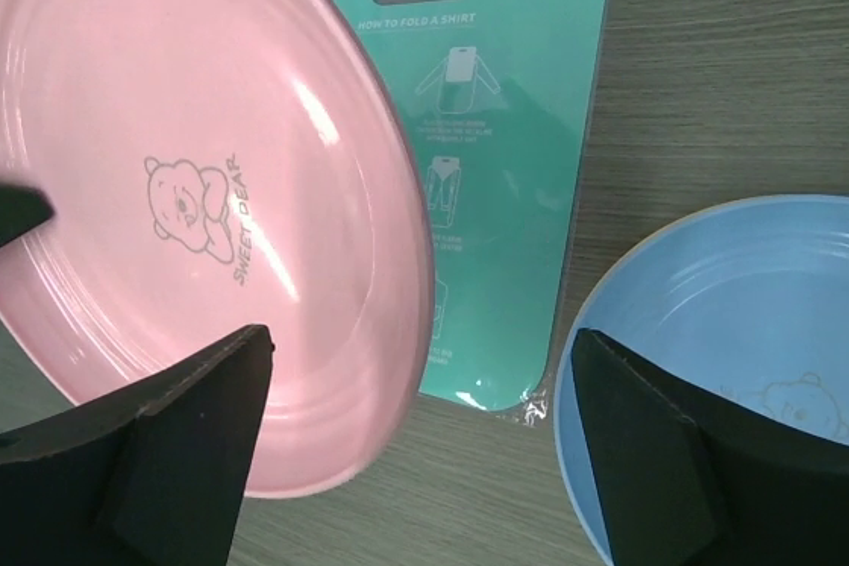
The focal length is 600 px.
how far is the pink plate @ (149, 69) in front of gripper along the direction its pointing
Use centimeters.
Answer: ~8.1 cm
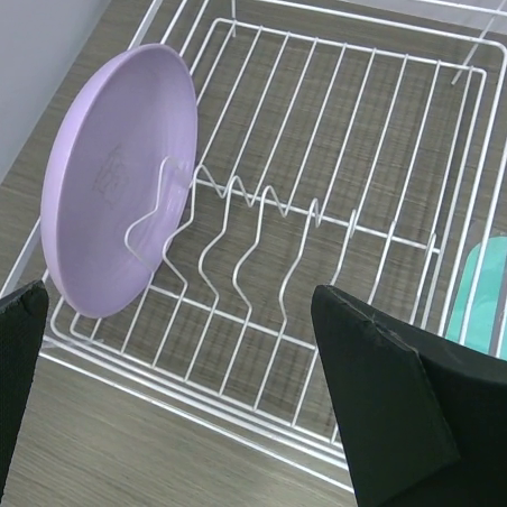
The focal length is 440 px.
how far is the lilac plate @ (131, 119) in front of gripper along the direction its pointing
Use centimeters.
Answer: ~18.7 cm
